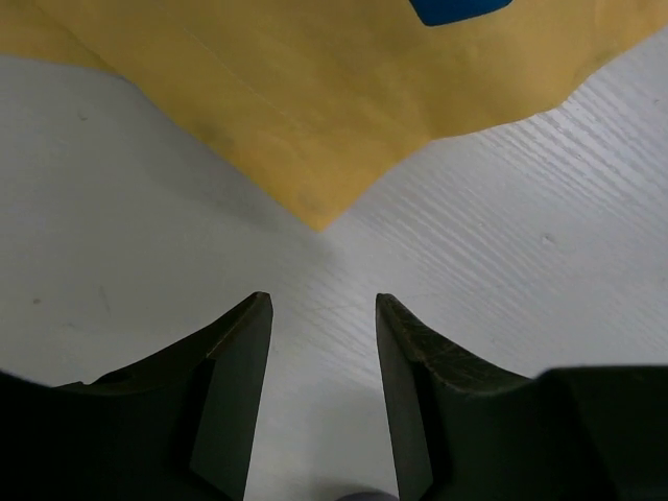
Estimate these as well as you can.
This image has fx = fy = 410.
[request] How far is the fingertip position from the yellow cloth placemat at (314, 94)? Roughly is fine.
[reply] 3 in
